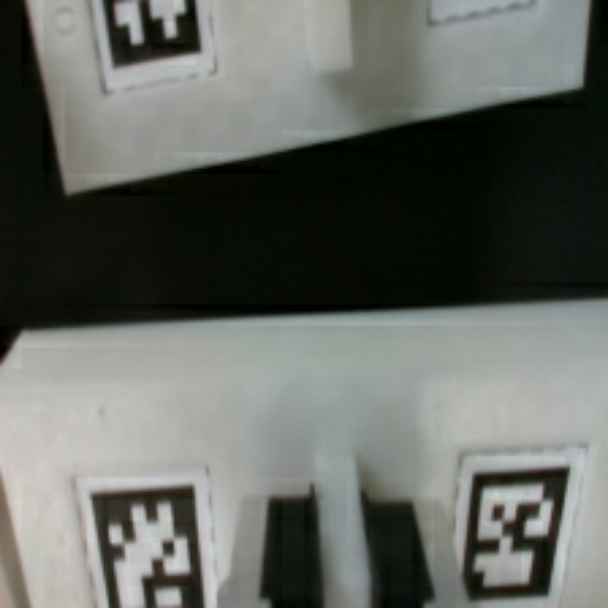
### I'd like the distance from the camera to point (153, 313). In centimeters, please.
12

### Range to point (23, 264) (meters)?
0.12

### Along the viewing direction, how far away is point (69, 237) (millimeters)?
117

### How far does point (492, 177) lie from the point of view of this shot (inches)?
5

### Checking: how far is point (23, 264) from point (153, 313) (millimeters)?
35

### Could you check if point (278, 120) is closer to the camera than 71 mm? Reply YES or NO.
NO

